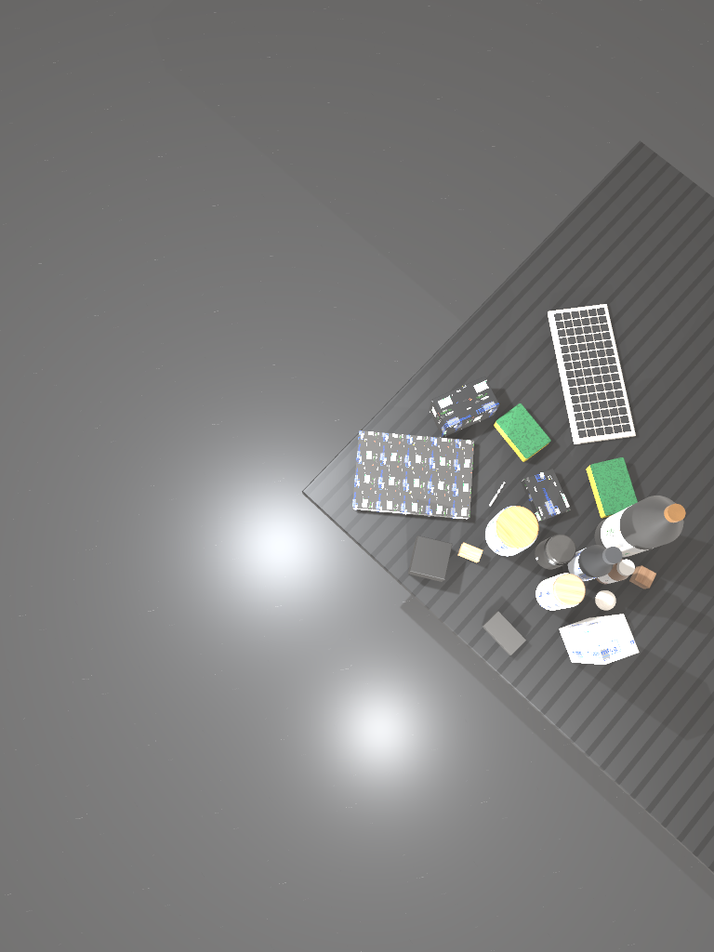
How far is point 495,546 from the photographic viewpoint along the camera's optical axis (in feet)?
5.11

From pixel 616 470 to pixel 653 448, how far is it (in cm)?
11.4

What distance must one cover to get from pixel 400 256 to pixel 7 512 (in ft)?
5.16

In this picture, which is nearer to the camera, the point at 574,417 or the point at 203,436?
the point at 574,417

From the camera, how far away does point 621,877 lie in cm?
230.7

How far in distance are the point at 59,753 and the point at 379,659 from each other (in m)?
1.01

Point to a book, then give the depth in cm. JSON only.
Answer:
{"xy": [414, 475], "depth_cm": 161.7}

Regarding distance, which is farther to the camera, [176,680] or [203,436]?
[203,436]

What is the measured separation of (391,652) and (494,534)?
40.86 inches

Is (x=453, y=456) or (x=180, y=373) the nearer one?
(x=453, y=456)

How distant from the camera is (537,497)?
1601mm

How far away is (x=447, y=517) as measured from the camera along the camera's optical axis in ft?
5.32

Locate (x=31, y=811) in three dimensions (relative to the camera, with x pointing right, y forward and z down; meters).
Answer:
(-0.975, 2.340, 1.003)

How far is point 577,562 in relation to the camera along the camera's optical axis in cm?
149.2

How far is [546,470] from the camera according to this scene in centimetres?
161.4

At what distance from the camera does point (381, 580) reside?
249.0cm

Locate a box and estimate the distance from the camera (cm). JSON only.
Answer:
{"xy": [545, 495], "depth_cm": 160.3}

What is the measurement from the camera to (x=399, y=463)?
1622mm

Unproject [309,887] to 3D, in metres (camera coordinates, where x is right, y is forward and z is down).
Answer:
(-0.141, 2.298, 1.209)
